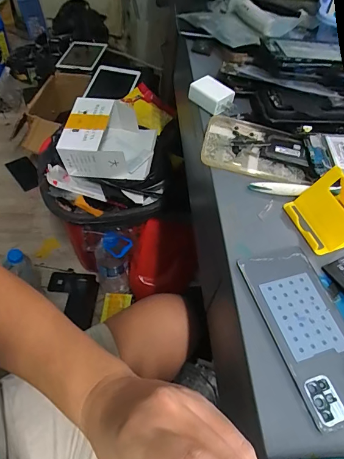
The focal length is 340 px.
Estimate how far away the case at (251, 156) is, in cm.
43.5
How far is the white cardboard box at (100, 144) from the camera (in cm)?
81.9
